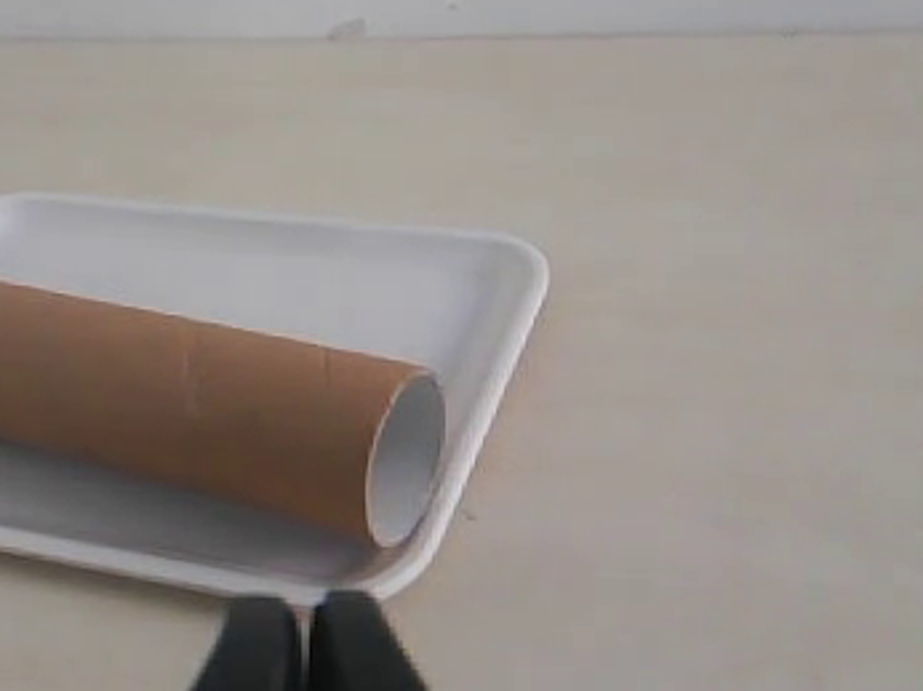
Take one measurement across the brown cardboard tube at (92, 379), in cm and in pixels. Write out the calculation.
True size ≈ 4.8 cm
Edge pixels: (72, 455), (113, 306)
Size in pixels = √((113 − 72)² + (455 − 306)²) = 155 px
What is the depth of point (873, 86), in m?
0.591
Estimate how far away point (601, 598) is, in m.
0.363
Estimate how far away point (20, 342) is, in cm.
40.7
